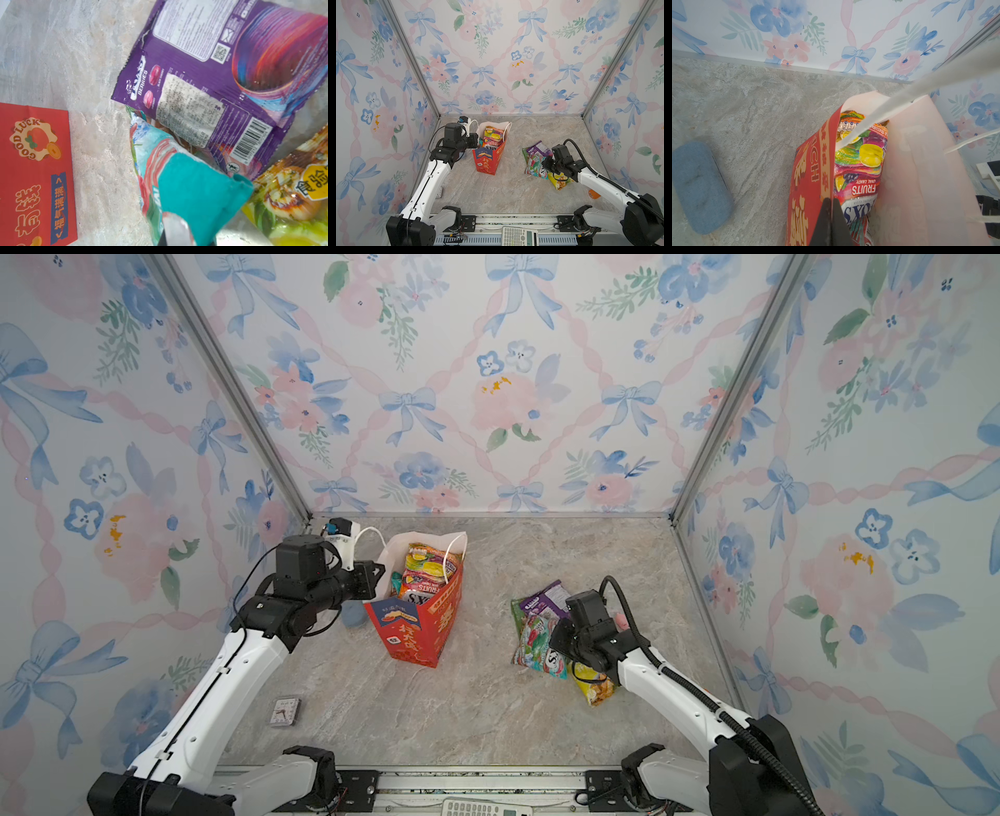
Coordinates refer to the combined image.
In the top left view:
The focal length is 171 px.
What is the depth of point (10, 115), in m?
0.221
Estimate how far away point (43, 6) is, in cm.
31.7
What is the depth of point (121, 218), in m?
0.242
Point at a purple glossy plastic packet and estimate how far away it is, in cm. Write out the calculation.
Pixel: (220, 66)
Edges: (155, 4), (305, 102)
Span in the image = √((305 - 155)² + (102 - 4)²) = 179 px
Actual span ≈ 15.0 cm
Depth = focal length × actual span / span in the image = 171 × 15.0 / 179 = 14.3 cm
